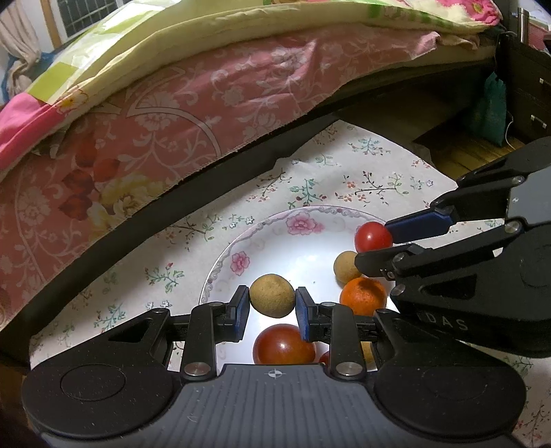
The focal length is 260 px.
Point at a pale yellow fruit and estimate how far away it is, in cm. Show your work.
Position in the image: (270, 293)
Edges: (272, 274), (272, 317)
Span in pixels = 317 − 274 = 43 px
Physical span ≈ 2.6 cm
Distance = focal length × physical span ÷ span in pixels = 260 × 2.6 ÷ 43 = 15.7 cm
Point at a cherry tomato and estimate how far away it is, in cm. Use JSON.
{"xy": [280, 344], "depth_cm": 15.1}
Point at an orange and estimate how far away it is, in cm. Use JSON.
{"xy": [364, 294], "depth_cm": 17.2}
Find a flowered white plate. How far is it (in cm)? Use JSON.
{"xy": [297, 244], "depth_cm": 23.1}
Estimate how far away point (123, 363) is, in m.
0.05
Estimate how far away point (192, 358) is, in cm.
6.3
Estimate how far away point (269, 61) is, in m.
0.24
